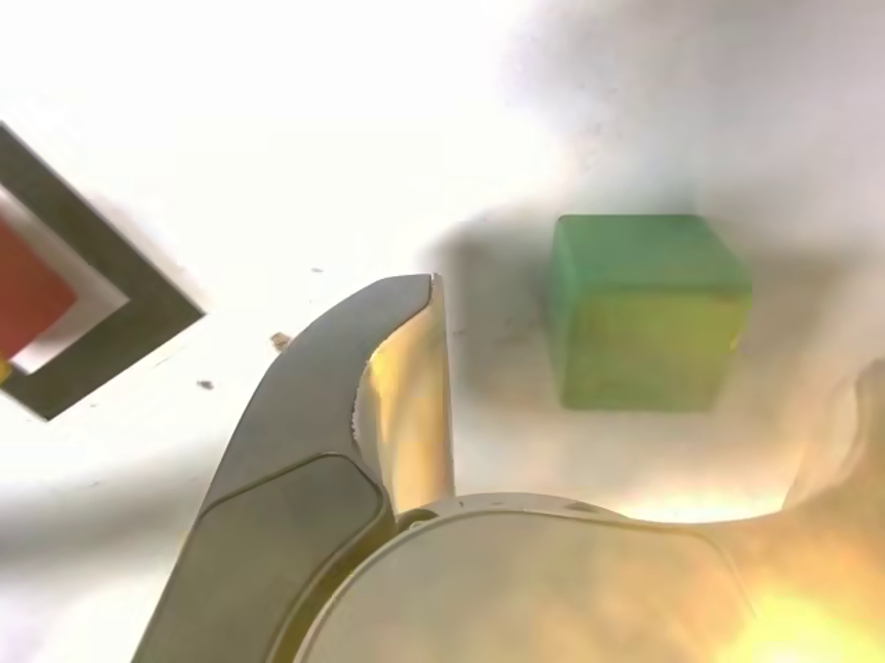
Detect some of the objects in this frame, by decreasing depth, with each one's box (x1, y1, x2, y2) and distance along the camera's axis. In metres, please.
black square frame: [0, 123, 203, 420], 0.179 m
green cube: [548, 215, 751, 412], 0.117 m

